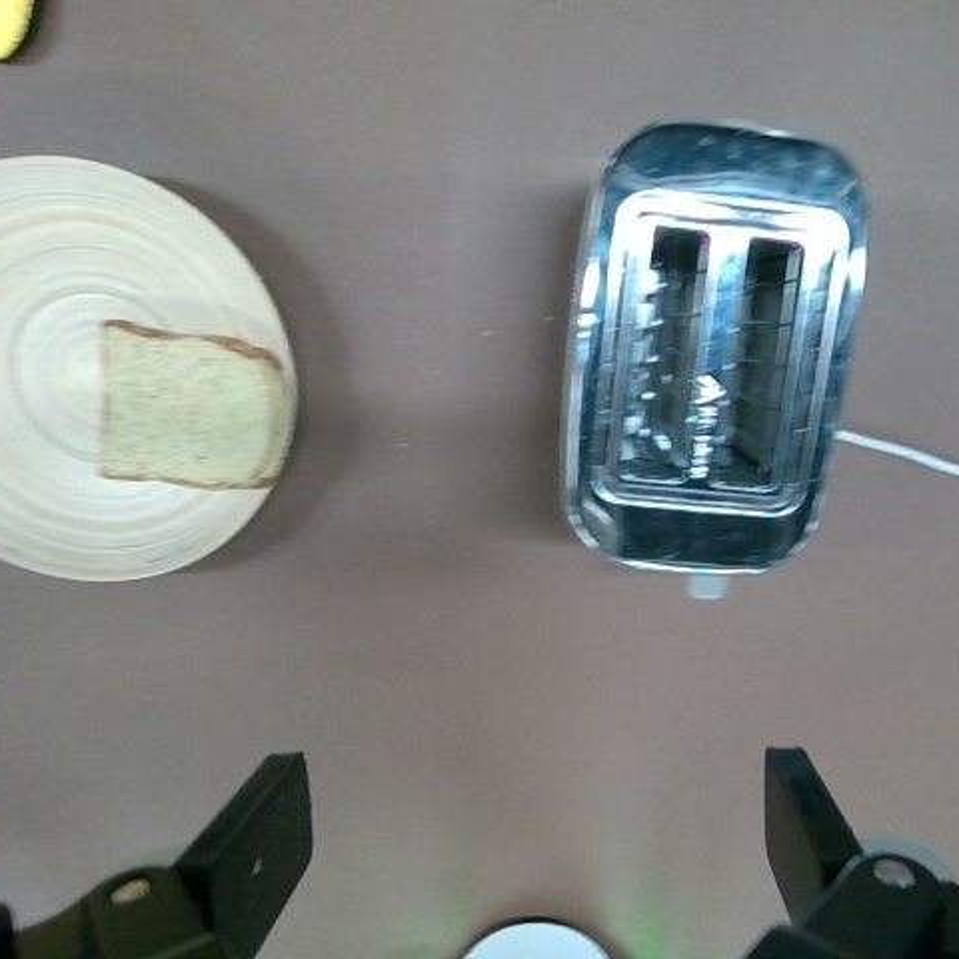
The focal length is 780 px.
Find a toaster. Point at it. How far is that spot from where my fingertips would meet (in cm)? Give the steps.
Where the fingertips would meet: pixel (537, 764), depth: about 16.4 cm
Toaster: pixel (718, 370), depth: about 42.6 cm
Forward = object depth - fingertip depth = 42.6 - 16.4 = 26.2 cm
Right of the fingertips: about 8.2 cm
Down from the fingertips: about -12.2 cm
Total distance = sqrt(forward^2 + right^2 + down^2) = sqrt(26.2^2 + 8.2^2 + (-12.2)^2) = 30.0 cm
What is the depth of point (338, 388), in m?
0.60
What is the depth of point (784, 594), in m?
0.65
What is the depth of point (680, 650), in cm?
65.7
